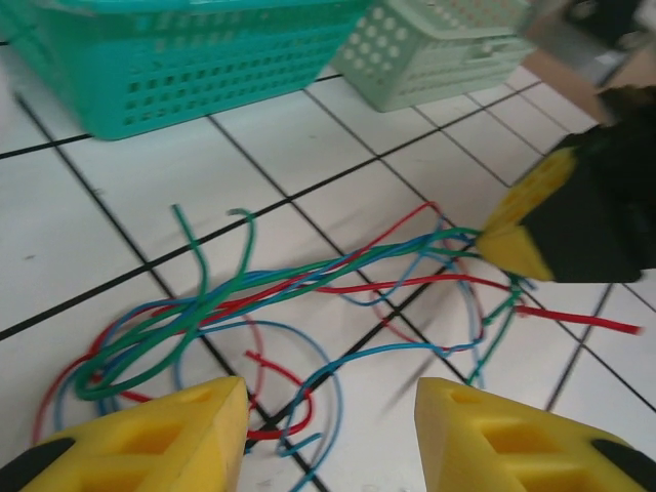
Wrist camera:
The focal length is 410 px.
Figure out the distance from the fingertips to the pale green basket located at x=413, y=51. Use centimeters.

Roughly 30.1 centimeters

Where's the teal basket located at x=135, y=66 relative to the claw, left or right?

Left

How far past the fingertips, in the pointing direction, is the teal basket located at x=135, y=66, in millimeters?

Roughly 151 millimeters

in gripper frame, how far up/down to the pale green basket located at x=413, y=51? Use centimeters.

Up: 7.0 centimeters

